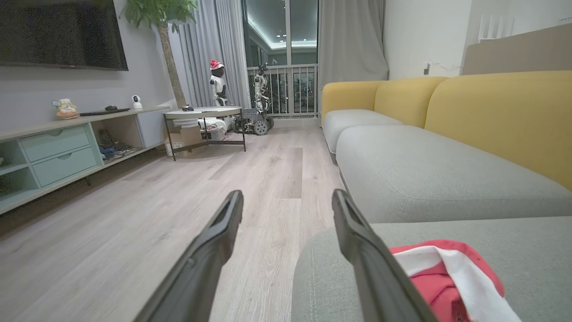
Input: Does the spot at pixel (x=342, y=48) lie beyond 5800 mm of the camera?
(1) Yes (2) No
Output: (2)
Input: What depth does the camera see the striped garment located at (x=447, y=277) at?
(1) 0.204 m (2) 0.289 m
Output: (1)
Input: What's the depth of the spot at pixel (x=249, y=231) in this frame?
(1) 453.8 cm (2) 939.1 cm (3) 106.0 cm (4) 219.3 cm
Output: (3)
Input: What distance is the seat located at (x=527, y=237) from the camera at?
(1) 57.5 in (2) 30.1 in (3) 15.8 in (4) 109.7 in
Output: (3)
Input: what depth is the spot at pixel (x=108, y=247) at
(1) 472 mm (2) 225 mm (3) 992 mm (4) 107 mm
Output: (3)
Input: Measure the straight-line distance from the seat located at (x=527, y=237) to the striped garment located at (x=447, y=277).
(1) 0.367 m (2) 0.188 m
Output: (1)
